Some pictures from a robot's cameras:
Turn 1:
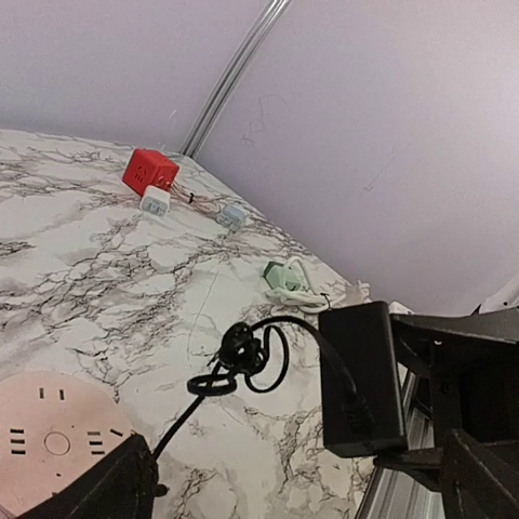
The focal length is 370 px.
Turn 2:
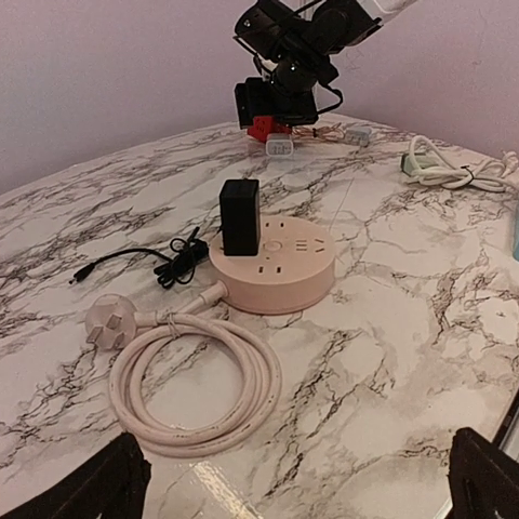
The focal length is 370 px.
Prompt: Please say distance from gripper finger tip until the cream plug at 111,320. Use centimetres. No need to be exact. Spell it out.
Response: Seventeen centimetres.

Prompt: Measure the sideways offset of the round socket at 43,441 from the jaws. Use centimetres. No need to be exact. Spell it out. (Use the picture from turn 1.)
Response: Thirteen centimetres to the left.

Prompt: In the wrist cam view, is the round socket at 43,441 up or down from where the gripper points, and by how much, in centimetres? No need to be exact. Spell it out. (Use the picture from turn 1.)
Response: Six centimetres down.

